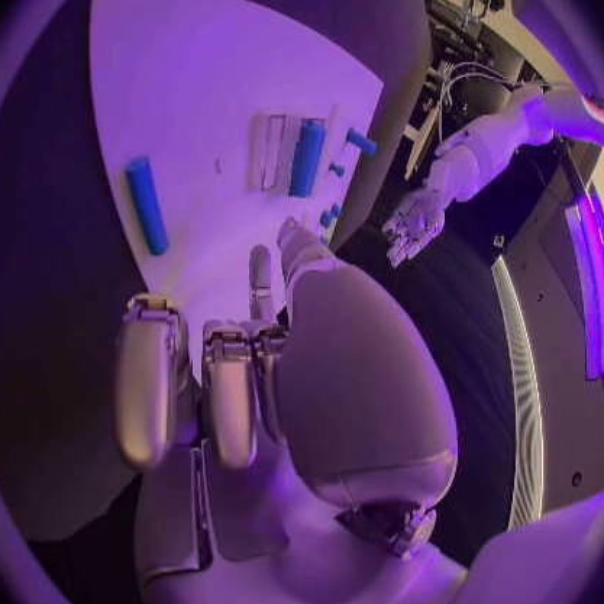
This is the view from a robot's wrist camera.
Operator: which one closer to camera, the rod near (144, 204) or the spot at (165, 226)?
a: the spot at (165, 226) b: the rod near (144, 204)
Robot: b
Operator: Could you check which is nearer to the camera, the spot at (210, 122) or the spot at (200, 209)?
a: the spot at (200, 209) b: the spot at (210, 122)
Robot: b
Operator: What's the depth to the spot at (396, 102)?
a: 19 cm b: 34 cm
Robot: b
Operator: Of the spot at (177, 147) and the spot at (287, 132), which one is farther from the camera?
a: the spot at (287, 132) b: the spot at (177, 147)
Robot: a
